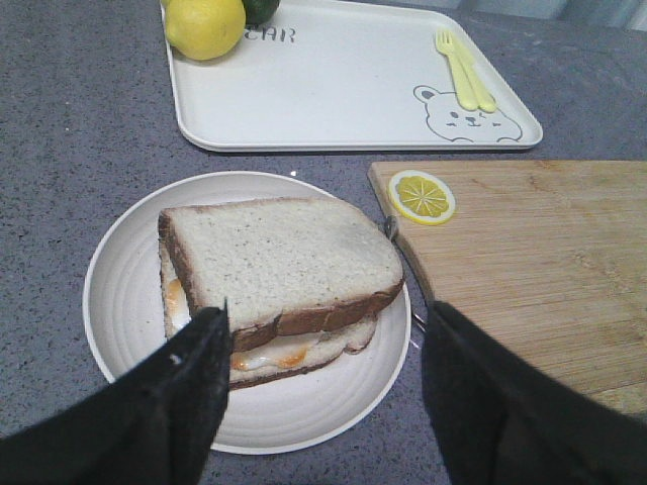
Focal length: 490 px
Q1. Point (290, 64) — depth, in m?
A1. 0.524

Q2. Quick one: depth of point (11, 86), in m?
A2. 0.408

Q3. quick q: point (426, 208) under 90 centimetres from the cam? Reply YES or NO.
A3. YES.

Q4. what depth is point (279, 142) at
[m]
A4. 0.423

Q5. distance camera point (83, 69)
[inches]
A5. 17.4

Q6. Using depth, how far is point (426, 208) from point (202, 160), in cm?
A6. 18.6

